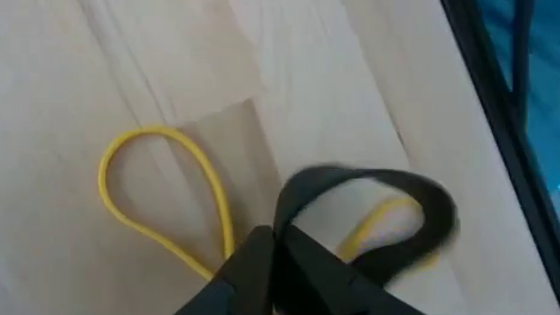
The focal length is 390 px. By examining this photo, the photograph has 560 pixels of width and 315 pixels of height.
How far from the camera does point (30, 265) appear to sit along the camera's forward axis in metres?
0.090

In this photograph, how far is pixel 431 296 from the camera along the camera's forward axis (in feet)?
0.496

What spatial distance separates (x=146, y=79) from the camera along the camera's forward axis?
11.0 cm

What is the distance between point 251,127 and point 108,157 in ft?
0.147

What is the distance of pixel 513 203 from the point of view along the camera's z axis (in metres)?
0.181

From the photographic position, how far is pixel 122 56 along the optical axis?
0.352 ft

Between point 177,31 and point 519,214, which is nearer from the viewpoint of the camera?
point 177,31

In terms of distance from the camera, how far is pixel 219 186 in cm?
11.4

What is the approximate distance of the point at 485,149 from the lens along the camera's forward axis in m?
0.176

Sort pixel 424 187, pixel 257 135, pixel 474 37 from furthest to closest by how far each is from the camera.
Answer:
pixel 474 37 > pixel 424 187 > pixel 257 135

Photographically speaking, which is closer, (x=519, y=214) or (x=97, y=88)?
(x=97, y=88)

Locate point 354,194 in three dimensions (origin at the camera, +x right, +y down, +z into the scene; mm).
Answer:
(26, 13, 140)

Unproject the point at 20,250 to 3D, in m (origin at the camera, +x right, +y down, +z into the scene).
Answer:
(-0.065, 0.023, 0.089)

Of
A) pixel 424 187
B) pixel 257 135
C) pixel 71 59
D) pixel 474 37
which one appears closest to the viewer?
pixel 71 59

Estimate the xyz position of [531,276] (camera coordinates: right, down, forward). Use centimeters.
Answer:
(11.2, 5.3, 18.1)

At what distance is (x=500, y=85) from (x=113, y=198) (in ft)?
0.557

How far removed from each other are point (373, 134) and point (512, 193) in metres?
0.081

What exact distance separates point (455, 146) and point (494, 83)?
0.128ft

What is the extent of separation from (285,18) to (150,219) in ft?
0.265

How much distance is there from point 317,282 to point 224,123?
0.208 ft

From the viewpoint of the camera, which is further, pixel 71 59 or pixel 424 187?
pixel 424 187

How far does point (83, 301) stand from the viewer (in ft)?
0.310

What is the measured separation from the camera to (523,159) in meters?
0.187
